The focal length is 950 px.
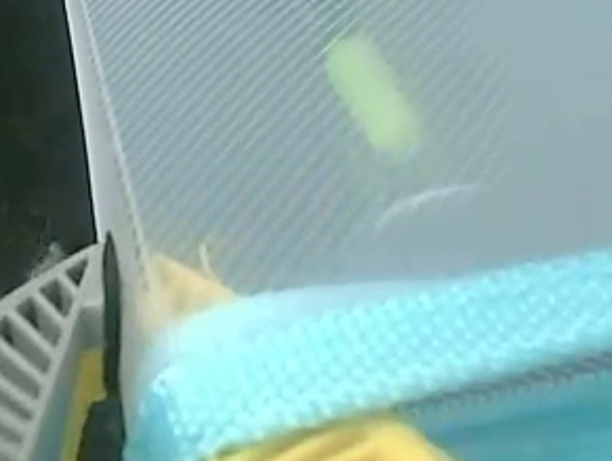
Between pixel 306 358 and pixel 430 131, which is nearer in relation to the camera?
pixel 306 358

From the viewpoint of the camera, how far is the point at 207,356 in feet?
0.35

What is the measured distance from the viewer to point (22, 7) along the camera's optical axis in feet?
0.81

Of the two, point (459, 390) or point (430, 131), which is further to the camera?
point (430, 131)

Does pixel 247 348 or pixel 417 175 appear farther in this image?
pixel 417 175

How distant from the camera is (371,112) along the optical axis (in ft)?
0.68

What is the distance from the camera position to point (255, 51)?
8.40 inches

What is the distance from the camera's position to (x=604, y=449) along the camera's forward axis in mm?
130

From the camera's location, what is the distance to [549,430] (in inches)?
5.09

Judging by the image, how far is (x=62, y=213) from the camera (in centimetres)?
24.1

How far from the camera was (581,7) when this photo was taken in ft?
0.74

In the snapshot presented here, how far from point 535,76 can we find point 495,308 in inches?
4.32

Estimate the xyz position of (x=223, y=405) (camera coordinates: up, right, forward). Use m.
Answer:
(-0.018, -0.009, 0.103)

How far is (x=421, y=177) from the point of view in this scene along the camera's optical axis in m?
0.20

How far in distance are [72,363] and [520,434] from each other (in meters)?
0.06

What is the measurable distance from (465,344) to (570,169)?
0.10 m

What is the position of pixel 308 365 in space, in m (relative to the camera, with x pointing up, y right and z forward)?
(-0.015, 0.000, 0.107)

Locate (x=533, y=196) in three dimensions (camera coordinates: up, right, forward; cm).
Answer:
(0.7, 4.4, 19.4)

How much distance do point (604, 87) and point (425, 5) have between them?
45 mm

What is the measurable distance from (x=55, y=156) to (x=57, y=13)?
3.9cm
